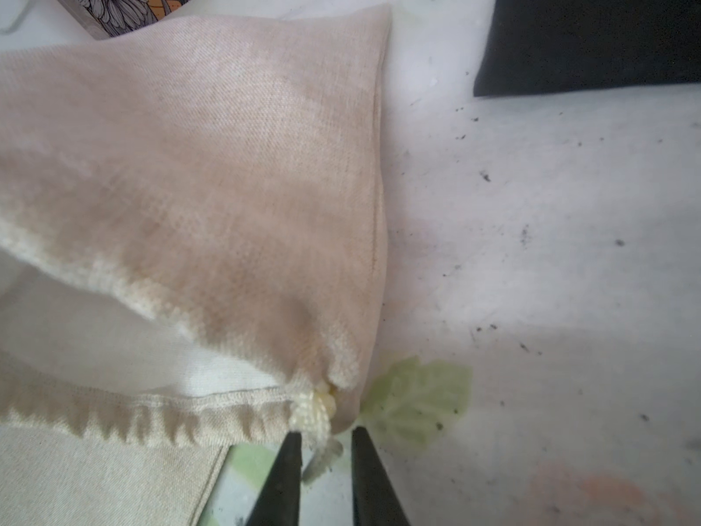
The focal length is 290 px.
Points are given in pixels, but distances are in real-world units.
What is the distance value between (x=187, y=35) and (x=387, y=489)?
185mm

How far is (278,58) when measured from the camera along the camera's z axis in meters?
0.13

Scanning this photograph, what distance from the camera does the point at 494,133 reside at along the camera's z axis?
0.14 metres

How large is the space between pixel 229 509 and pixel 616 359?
0.15 m

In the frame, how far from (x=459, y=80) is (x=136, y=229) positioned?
0.16 m

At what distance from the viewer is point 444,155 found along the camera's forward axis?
14.2 centimetres

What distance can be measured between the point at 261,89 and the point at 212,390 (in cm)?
12.9

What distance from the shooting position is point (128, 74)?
0.11 metres

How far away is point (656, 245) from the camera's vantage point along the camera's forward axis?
104 millimetres

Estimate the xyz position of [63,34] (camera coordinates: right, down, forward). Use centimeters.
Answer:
(-22.7, -16.8, 21.8)

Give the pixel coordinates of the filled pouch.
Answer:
[182, 182]

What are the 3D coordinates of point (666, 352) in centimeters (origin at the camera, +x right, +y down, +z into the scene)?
(9.1, 2.4, 9.4)

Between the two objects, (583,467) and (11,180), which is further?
(583,467)

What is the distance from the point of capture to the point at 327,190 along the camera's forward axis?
0.11 metres

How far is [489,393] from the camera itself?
0.341ft

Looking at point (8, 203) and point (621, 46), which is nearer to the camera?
point (8, 203)

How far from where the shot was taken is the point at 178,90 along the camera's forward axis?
0.11m

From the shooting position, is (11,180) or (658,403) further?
(658,403)
